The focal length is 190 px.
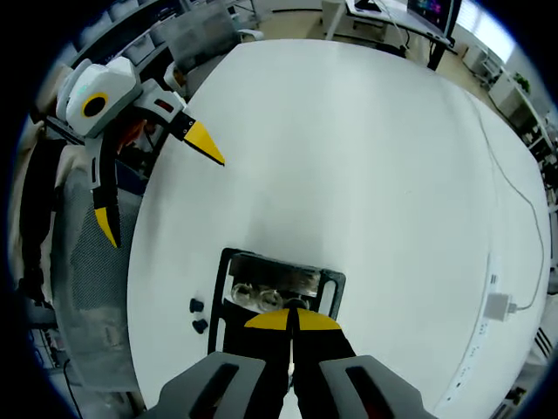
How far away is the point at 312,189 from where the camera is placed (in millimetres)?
204

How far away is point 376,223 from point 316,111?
0.565 ft

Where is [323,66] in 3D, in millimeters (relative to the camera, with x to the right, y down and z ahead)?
(64, -288, 253)

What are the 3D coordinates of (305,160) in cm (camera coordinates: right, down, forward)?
(2.0, -7.3, 21.2)

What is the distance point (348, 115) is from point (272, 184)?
0.487 ft

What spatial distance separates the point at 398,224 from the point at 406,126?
158 mm

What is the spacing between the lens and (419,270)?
6.74 inches

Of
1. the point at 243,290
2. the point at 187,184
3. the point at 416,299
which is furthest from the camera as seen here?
the point at 187,184

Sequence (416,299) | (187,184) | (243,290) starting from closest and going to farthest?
(243,290), (416,299), (187,184)

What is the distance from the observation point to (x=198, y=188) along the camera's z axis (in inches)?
8.68

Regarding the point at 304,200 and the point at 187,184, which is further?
the point at 187,184

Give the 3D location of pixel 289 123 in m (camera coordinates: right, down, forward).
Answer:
(0.001, -0.132, 0.227)

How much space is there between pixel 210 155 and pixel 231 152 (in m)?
0.09

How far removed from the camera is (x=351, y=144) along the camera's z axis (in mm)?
211

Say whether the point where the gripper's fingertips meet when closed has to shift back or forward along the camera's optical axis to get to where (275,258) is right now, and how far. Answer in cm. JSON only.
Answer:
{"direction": "forward", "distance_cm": 6.7}

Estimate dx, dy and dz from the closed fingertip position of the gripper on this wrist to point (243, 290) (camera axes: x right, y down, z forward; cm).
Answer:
(-4.1, -0.5, 1.6)

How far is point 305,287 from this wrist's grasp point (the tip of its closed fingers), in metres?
0.02

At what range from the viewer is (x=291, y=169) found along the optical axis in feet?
0.69

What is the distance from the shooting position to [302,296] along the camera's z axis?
14.1 cm

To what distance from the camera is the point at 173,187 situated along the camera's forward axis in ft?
0.74

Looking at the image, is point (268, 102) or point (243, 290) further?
point (268, 102)

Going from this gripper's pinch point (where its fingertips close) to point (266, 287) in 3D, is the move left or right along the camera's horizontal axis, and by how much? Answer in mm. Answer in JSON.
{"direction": "left", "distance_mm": 23}

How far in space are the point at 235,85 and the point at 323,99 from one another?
16.5 centimetres

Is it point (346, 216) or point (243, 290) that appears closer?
point (243, 290)

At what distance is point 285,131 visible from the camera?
0.22 meters

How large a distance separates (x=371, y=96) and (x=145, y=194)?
15.78 inches

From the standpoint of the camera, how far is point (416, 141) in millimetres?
204
